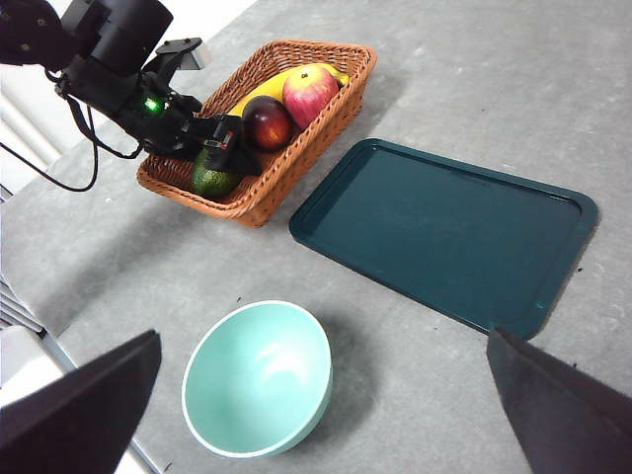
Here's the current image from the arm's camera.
### Depth-wise, which is further back, the dark teal tray near (x=481, y=244) or the red apple near (x=310, y=86)?
the red apple

### Give me the width of the red apple near (x=310, y=86), please. [meters]
approximately 0.064m

### Report the point-to-point distance between the brown wicker basket near (x=258, y=197) and the dark teal tray near (x=481, y=244). [meters]
approximately 0.217m

